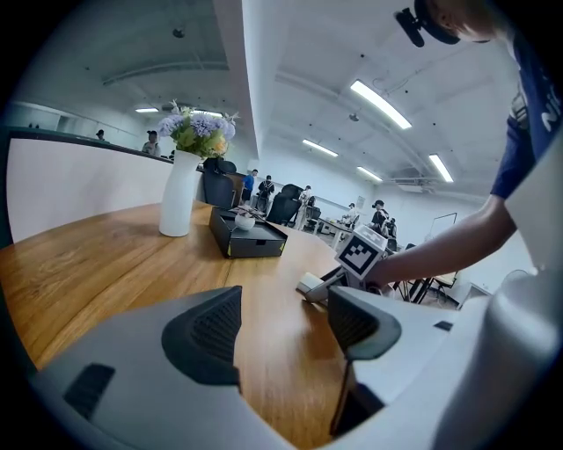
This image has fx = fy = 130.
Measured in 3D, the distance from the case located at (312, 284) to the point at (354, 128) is 4.29 meters.
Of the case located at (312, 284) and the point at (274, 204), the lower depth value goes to the case located at (312, 284).
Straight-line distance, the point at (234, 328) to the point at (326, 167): 5.77 meters.
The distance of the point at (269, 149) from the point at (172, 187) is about 5.16 meters.
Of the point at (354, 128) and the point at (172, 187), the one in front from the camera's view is the point at (172, 187).
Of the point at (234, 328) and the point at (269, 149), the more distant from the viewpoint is the point at (269, 149).
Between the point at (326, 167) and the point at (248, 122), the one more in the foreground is the point at (248, 122).
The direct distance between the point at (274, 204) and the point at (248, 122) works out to 1.83 meters.
